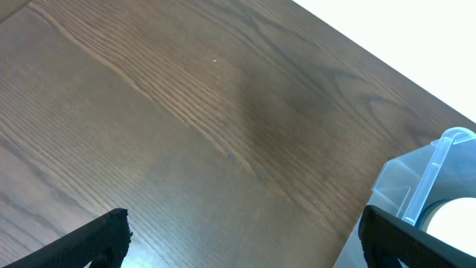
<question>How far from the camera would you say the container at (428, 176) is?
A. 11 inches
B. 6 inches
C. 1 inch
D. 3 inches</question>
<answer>A. 11 inches</answer>
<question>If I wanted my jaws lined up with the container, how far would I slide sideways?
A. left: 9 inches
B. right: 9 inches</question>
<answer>B. right: 9 inches</answer>
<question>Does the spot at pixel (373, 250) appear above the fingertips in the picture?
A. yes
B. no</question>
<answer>B. no</answer>
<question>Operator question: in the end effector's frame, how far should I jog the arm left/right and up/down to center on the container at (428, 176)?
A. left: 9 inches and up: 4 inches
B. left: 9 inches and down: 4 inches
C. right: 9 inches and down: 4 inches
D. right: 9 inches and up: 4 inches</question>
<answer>C. right: 9 inches and down: 4 inches</answer>
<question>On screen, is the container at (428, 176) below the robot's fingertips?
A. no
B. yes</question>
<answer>A. no</answer>
